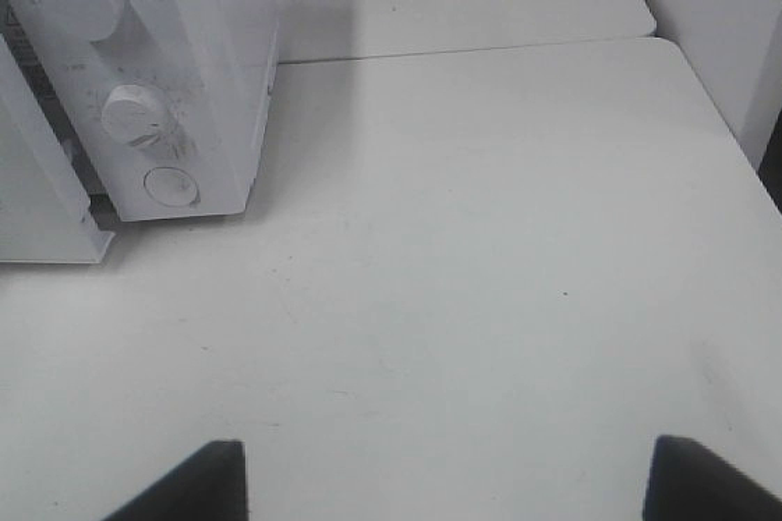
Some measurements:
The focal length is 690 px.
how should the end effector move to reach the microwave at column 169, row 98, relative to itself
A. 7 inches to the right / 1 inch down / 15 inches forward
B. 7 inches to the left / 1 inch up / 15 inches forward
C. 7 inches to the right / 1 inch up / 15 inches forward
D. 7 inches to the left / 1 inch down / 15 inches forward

B

